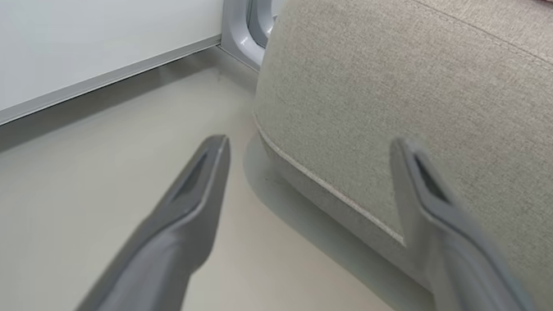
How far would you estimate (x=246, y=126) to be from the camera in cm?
65.3

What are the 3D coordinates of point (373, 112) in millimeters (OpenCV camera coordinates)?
(88, -40, 354)

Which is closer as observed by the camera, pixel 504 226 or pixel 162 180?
pixel 504 226

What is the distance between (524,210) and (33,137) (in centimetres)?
59.3

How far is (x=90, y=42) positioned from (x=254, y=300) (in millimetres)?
381

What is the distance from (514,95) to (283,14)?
0.235m

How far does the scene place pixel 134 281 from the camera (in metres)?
0.068

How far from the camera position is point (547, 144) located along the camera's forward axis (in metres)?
0.280

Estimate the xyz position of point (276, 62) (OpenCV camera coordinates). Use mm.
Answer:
(2, -99, 421)

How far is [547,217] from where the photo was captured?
297 mm

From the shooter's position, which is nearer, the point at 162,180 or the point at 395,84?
the point at 395,84

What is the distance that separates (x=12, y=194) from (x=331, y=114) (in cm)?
39.7

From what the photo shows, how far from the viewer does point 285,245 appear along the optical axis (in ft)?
1.689

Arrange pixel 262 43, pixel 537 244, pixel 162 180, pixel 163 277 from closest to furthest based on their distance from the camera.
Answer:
1. pixel 163 277
2. pixel 537 244
3. pixel 162 180
4. pixel 262 43

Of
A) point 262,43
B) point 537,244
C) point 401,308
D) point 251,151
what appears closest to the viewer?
point 537,244

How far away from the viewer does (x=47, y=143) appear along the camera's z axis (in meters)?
0.560

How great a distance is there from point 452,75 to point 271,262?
0.306 meters

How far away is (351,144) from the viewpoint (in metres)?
0.387

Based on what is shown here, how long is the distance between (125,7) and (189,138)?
20.2 cm

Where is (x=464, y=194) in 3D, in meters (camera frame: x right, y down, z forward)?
(0.159, 0.032, 0.332)

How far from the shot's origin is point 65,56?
1.649 feet

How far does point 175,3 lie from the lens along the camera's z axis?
22.84 inches

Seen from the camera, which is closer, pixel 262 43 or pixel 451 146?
pixel 451 146
